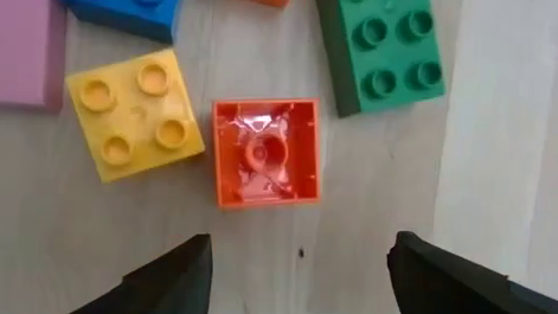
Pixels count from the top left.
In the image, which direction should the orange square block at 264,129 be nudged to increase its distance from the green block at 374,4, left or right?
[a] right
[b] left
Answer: b
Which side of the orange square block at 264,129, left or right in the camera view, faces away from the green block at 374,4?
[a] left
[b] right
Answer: a
